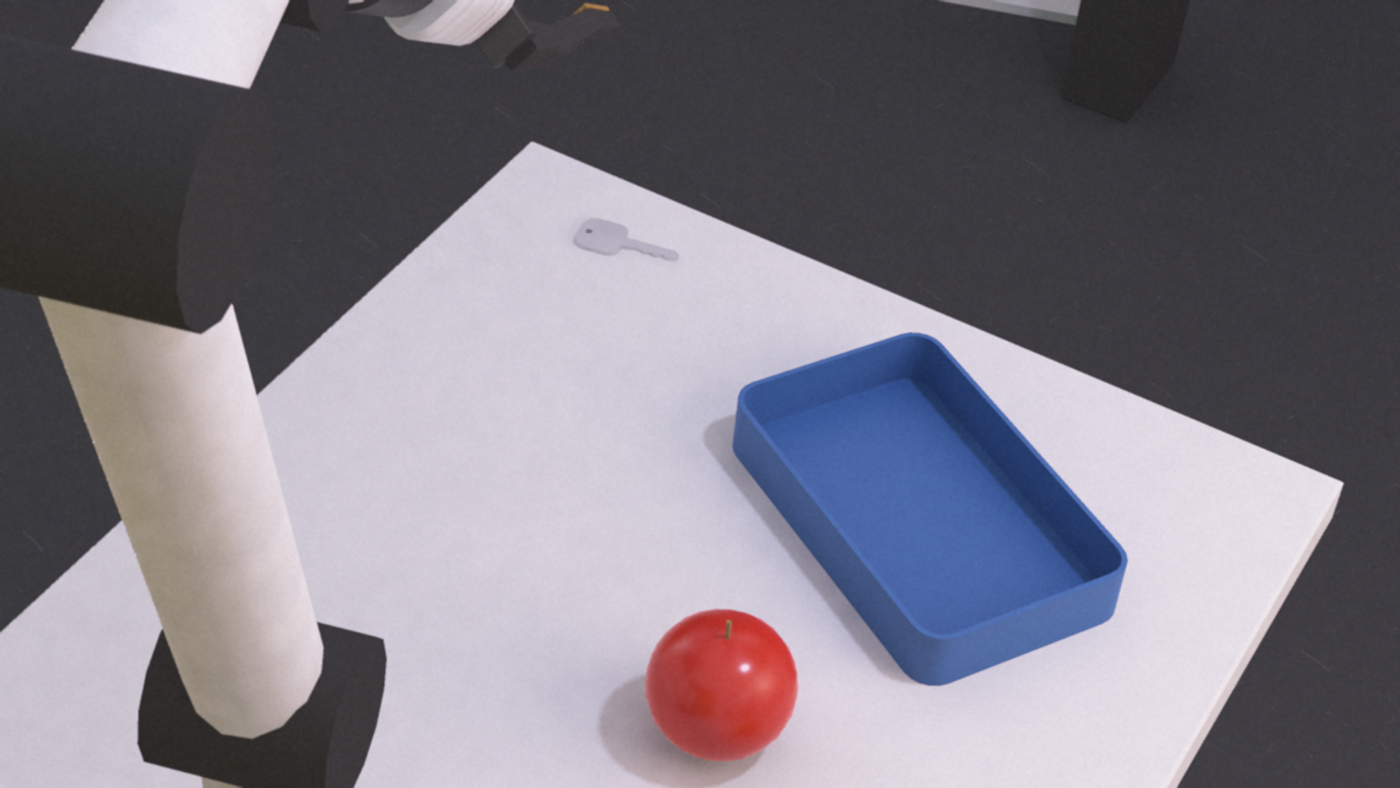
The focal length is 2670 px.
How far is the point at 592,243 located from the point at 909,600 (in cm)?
30.9

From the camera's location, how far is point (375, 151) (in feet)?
8.316

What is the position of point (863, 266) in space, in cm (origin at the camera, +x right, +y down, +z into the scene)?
(15.1, -11.8, 246.3)

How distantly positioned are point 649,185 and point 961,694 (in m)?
1.306

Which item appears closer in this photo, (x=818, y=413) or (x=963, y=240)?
(x=818, y=413)

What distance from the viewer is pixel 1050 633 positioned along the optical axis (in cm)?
130.0

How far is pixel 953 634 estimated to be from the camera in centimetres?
126.1

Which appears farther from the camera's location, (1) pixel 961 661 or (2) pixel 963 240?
(2) pixel 963 240

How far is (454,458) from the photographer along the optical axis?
1371 millimetres

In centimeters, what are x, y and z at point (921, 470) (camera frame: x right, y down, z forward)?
(11.5, 4.0, 138.6)

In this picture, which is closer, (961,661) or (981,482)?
(961,661)

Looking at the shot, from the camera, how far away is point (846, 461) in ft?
4.549

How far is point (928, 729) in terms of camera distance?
126.1 centimetres

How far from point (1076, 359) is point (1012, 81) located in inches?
16.48

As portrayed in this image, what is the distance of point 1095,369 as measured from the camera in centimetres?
238.1

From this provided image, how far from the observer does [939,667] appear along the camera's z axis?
1.272 m

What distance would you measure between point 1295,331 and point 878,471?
115.4cm

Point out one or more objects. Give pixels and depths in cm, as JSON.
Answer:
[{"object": "tray", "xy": [927, 507], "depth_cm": 136.6}]
